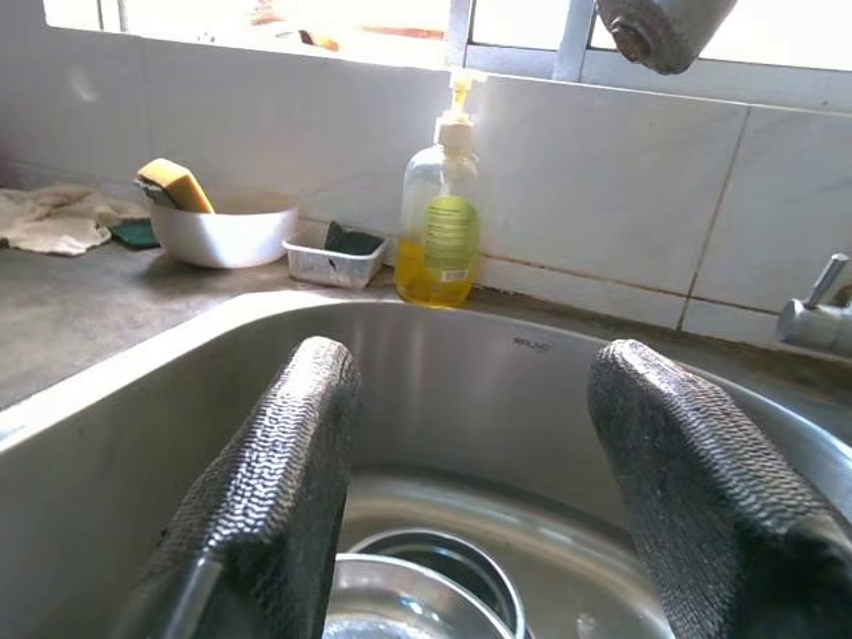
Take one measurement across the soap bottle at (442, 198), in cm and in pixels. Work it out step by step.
Physical span ≈ 19.0 cm
Edges: (432, 305), (455, 70)
Apparent span = √((455 − 432)² + (305 − 70)²) = 236 px
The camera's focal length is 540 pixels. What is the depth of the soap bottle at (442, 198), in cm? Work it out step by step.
Depth = focal length × physical span / apparent span = 540 × 19.0 / 236 = 43.5 cm
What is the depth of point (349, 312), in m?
0.454
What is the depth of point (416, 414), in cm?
48.3
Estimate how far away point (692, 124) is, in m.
0.425
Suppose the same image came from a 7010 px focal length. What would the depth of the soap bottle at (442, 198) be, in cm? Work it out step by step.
Depth = focal length × physical span / apparent span = 7010 × 19.0 / 236 = 564.4 cm
